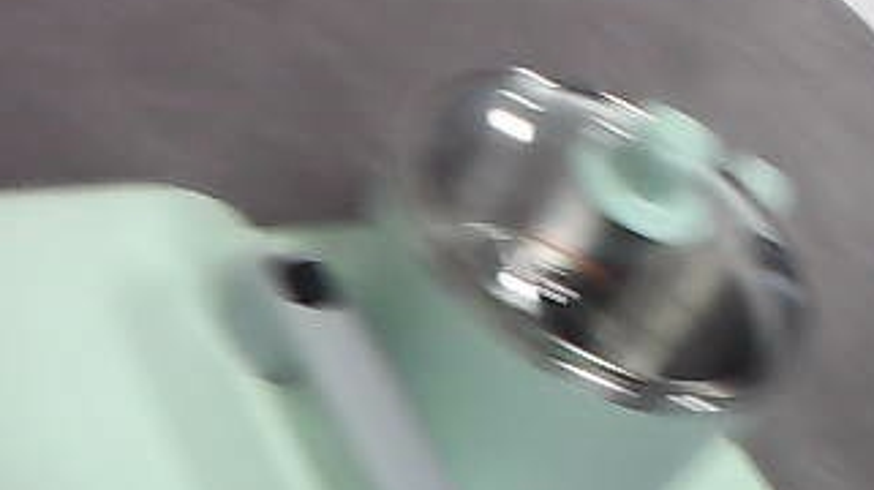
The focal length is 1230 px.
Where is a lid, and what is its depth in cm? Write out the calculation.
Location: (592, 219)
Endpoints: (414, 130), (800, 338)
Span in the image = √((800 - 414)² + (338 - 130)²) = 438 px
Actual span ≈ 15.7 cm
Depth = focal length × actual span / span in the image = 1230 × 15.7 / 438 = 44.1 cm
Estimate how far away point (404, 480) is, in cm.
33.8
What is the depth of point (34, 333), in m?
0.365
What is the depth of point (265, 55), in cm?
66.4
